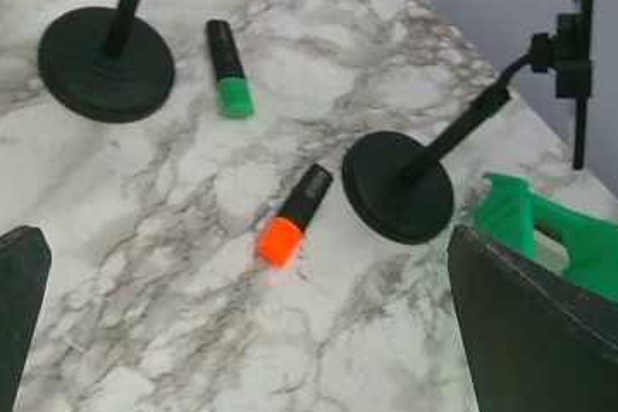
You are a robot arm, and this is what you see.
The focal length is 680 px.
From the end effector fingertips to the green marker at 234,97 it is 44.0 centimetres.
